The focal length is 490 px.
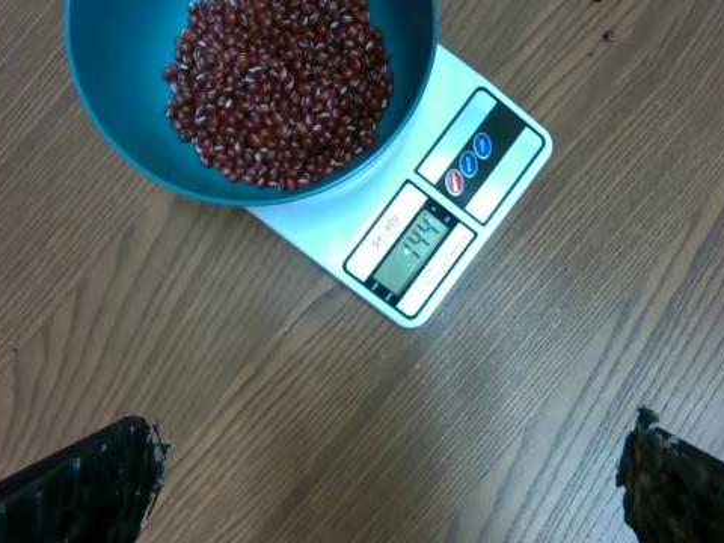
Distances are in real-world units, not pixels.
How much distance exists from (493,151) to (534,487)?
0.215 metres

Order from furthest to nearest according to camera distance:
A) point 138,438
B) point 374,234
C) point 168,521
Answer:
point 168,521 > point 374,234 > point 138,438

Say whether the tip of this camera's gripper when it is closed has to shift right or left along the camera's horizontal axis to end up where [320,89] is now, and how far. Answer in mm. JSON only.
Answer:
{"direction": "left", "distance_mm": 28}

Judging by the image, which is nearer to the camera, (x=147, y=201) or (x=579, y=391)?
(x=579, y=391)

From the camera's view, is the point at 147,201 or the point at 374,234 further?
the point at 147,201

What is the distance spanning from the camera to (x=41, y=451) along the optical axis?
1.068 feet

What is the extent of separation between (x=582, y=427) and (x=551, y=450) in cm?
2.5

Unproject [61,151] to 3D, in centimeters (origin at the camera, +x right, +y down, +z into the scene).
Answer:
(-19.6, -7.8, 33.2)

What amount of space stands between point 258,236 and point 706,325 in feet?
0.976

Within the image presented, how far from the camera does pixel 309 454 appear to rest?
31.5cm

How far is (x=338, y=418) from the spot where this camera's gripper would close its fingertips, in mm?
228

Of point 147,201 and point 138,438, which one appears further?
point 147,201

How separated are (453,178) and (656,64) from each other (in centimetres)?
16.3

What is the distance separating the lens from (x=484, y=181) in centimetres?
29.8

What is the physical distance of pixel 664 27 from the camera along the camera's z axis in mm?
311

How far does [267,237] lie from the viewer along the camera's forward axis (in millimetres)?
321

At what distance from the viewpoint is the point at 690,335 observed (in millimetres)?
303

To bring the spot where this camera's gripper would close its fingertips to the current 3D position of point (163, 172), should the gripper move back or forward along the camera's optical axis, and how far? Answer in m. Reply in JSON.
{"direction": "forward", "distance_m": 0.141}

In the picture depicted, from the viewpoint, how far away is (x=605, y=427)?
0.998 ft

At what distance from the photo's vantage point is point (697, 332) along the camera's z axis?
0.993ft

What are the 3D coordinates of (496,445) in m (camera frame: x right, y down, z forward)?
(0.087, 0.112, 0.308)

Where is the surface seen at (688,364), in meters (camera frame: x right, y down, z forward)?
(0.213, 0.060, 0.302)

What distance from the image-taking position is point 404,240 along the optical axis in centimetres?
29.8

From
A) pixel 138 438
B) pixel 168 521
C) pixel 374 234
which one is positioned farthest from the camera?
pixel 168 521

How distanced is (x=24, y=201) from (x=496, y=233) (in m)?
0.308

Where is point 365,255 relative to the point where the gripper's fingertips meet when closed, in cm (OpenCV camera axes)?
(-0.3, -4.4, 20.3)

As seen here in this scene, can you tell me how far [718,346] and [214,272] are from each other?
0.331m
